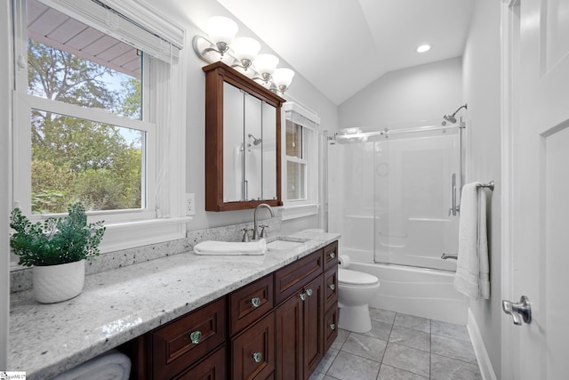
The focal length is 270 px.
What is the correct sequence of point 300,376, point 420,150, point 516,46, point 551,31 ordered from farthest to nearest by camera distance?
point 420,150
point 300,376
point 516,46
point 551,31

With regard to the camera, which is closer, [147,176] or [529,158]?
[529,158]

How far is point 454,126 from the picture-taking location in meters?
2.85

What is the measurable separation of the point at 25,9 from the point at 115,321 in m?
1.12

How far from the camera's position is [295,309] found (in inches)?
60.0

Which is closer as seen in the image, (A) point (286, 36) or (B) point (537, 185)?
(B) point (537, 185)

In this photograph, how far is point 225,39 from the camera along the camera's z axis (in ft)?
5.29

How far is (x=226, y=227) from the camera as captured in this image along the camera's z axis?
5.86 feet

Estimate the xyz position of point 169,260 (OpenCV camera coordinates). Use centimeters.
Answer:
(-57, 35, 133)

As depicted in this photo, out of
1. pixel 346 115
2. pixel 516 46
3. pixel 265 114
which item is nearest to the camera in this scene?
pixel 516 46

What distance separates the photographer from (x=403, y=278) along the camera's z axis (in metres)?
2.82

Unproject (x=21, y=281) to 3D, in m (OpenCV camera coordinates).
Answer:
(-0.88, 0.31, 0.91)

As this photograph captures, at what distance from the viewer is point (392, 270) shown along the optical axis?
114 inches

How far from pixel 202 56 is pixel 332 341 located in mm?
2161

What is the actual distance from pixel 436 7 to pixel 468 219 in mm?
1814

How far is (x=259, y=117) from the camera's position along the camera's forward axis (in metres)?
2.05

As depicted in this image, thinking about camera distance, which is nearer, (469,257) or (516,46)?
(516,46)

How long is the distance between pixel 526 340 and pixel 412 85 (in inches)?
126

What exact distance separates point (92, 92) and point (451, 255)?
3.08 meters

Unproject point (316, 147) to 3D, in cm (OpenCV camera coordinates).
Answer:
(36, -49, 312)

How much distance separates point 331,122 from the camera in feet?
11.8

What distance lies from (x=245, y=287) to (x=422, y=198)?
2.63 metres

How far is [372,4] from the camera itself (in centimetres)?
222
